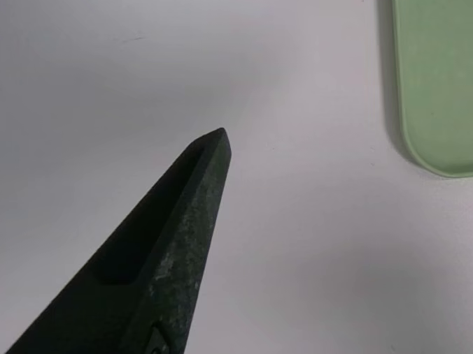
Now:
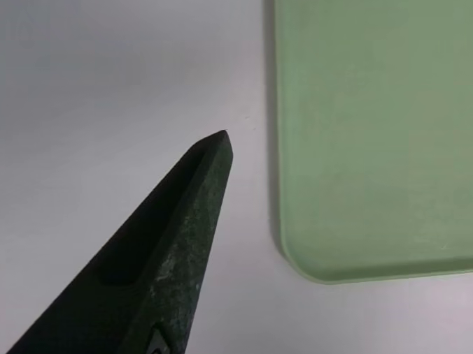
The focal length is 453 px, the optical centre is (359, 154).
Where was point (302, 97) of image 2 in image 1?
out of view
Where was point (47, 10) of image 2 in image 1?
out of view
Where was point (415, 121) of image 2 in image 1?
out of view
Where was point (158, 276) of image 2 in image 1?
on the gripper
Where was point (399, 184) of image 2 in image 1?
out of view
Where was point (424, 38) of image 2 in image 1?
out of view
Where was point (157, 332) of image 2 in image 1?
on the gripper
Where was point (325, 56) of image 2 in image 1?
out of view
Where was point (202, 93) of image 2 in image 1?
out of view
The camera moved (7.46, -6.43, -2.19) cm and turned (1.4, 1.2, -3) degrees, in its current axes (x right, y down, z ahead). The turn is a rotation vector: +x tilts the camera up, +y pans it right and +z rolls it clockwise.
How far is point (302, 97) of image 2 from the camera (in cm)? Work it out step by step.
In image 1: out of view, so can't triangulate
Estimated depth: about 30.6 cm
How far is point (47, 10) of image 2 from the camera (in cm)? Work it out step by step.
In image 1: out of view, so can't triangulate
Estimated depth: about 27.5 cm
